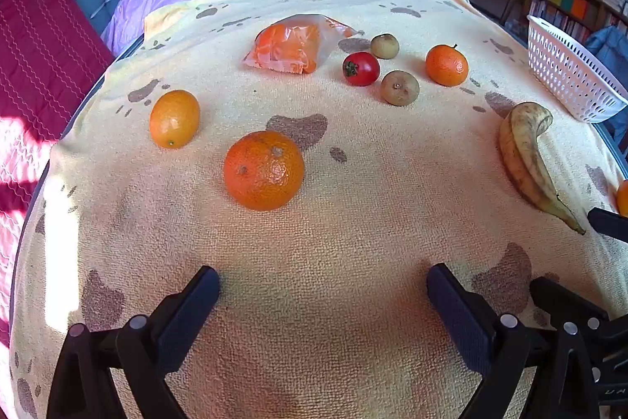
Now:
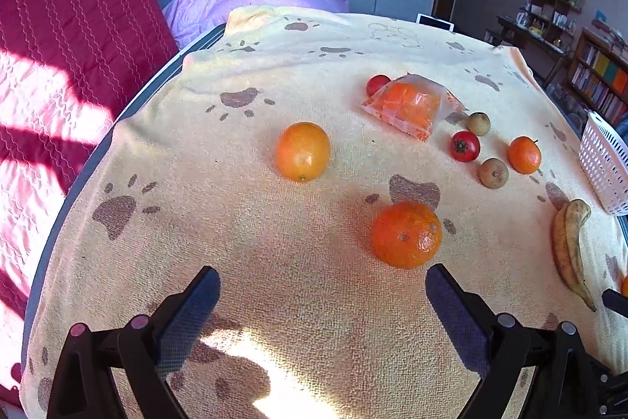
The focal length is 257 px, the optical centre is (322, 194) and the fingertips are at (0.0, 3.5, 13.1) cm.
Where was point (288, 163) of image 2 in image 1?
[158, 133]
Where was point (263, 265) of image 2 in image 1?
[138, 233]
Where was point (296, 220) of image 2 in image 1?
[169, 185]
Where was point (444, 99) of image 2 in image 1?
[325, 28]
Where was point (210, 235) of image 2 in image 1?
[105, 217]
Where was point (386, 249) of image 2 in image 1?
[231, 189]
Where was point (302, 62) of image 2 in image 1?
[200, 42]
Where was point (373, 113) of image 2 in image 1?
[253, 64]
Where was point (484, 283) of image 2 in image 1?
[391, 214]
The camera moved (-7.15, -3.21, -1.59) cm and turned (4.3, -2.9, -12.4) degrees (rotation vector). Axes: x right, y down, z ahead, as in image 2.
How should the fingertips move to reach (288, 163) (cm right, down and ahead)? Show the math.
Same point in image 1: (158, 133)
Lens distortion: too large to triangulate
Depth ≈ 16.7 cm
Right of the camera = (x - centre x) · depth / focal length = (288 - 322) · 16.7 / 257 = -2.2 cm
Down from the camera = (y - centre y) · depth / focal length = (163 - 194) · 16.7 / 257 = -2.0 cm
Offset = (right, down, depth) - fingertips = (-2.2, -2.0, 16.7) - (0.0, 3.5, 13.1) = (-2.2, -5.5, 3.6) cm
Is that point where the fingertips would close? no
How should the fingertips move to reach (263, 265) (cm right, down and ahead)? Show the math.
Same point in image 1: (138, 233)
Lens distortion: too large to triangulate
Depth ≈ 14.4 cm
Right of the camera ≈ -3.5 cm
Down from the camera ≈ 4.2 cm
Offset = (right, down, depth) - fingertips = (-3.5, 4.2, 14.4) - (0.0, 3.5, 13.1) = (-3.5, 0.7, 1.3) cm
Is that point where the fingertips would close? maybe
